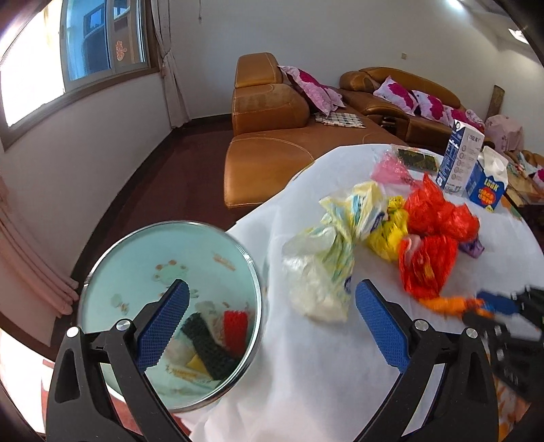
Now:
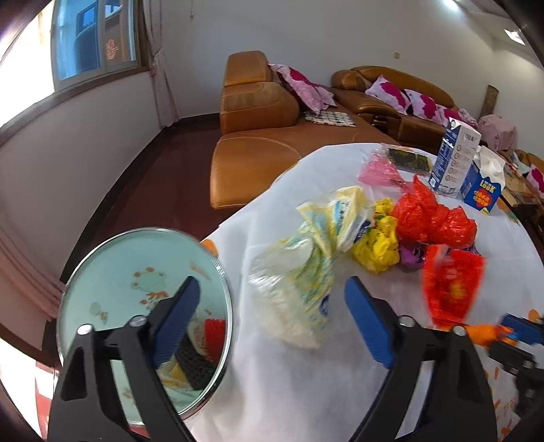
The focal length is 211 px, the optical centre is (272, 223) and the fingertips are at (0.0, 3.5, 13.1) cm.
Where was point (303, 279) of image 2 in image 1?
[329, 262]
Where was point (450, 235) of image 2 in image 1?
[454, 229]
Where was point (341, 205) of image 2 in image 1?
[358, 199]
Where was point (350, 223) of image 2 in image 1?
[367, 214]
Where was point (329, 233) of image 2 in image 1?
[349, 223]
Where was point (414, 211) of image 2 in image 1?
[422, 207]
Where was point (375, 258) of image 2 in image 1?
[389, 247]
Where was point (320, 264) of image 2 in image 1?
[342, 249]
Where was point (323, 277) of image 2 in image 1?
[346, 261]
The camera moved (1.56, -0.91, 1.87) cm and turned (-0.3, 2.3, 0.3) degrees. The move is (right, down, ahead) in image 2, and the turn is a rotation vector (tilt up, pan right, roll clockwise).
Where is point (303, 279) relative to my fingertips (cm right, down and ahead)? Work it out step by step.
In image 1: (329, 262)
Lens distortion: small
Corrected for the turn = (329, 262) rotated by (0.3, -2.3, -0.3) degrees = (320, 260)
Disparity in y = 260 - 279 = -19 px
Pixels from centre = 260 - 223 = 37 px
Depth = (focal length * move down - pixels from centre * move ahead) / disparity = (211 * (-0.91) - 37 * 1.87) / (-19) = (-192.01 - 69.19) / (-19) = -261.2 / (-19) = 13.7 cm
Right of the camera: about 2.1 cm
Down from the camera: about 3.8 cm
From the fingertips = (right, down, depth) - fingertips = (2.1, 3.8, 13.7) - (0.0, 3.5, 13.1) = (2.1, 0.3, 0.6) cm
Between the fingers? maybe
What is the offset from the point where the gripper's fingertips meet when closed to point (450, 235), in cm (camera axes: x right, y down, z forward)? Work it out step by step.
In image 1: (454, 229)
Lens distortion: too large to triangulate
Depth: about 13.6 cm
Right of the camera: about 15.7 cm
Down from the camera: about 1.1 cm
From the fingertips = (right, down, depth) - fingertips = (15.7, 1.1, 13.6) - (0.0, 3.5, 13.1) = (15.7, -2.4, 0.5) cm
Between the fingers? no
